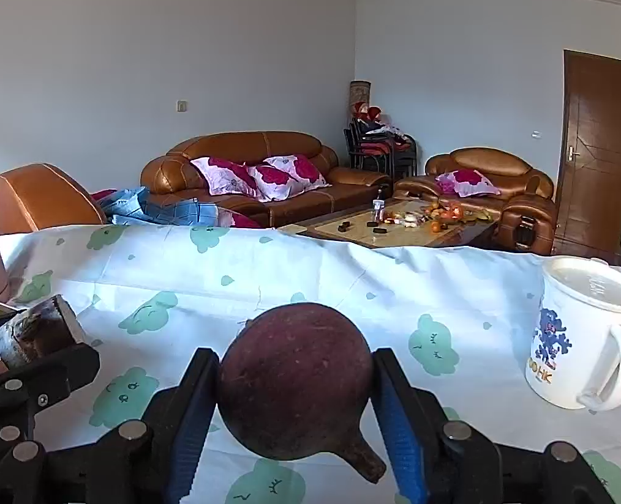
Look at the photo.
Which one's nearer, the white lidded mug at (575,335) or the dark purple round fruit at (294,384)?
The dark purple round fruit
Measure how far the surface at (393,54) and the dark purple round fruit at (294,384) are from each other.
475 cm
20 cm — is the white tablecloth at (410,280) closer than that to the camera? Reply YES or NO.
NO
Compute the depth of the surface at (513,230) in camera coordinates.
278 cm
